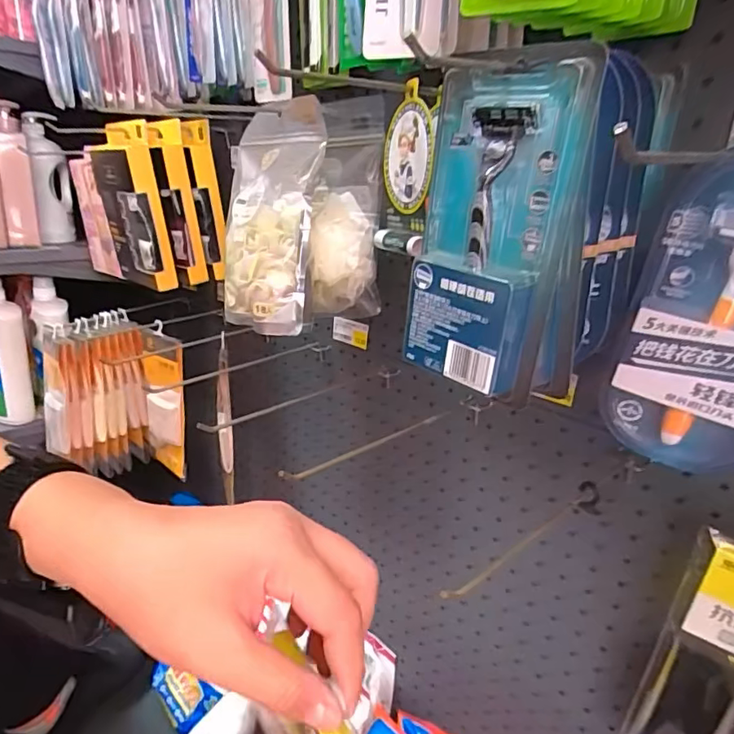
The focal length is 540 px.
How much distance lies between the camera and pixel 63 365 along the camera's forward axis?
0.840 m

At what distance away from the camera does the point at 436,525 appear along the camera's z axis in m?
0.650

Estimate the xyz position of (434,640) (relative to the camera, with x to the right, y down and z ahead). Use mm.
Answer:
(83, 343, 683)

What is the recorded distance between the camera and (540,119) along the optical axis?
0.290 meters

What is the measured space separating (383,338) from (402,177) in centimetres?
23.5

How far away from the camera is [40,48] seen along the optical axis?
738 millimetres

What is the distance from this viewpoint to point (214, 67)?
622 mm

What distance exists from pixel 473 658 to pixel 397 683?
0.157 metres

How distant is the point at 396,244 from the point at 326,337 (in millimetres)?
288

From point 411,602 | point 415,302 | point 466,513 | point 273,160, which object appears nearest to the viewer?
point 415,302

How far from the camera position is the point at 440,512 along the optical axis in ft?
2.106

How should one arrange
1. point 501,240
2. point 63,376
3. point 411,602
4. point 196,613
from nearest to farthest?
1. point 196,613
2. point 501,240
3. point 411,602
4. point 63,376

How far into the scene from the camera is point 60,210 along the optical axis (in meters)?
0.935

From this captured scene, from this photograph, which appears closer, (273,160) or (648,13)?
(648,13)

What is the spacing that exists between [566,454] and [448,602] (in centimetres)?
25.9

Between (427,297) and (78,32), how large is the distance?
0.679 meters

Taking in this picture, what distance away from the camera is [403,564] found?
699 millimetres

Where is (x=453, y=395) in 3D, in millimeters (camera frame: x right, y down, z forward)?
(91, 31, 591)

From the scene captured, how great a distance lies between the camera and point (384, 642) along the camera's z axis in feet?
2.439

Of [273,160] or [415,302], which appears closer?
[415,302]

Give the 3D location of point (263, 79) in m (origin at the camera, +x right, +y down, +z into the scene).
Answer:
(-0.124, -0.340, 0.645)

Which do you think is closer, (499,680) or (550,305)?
(550,305)

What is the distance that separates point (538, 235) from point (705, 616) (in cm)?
29.5
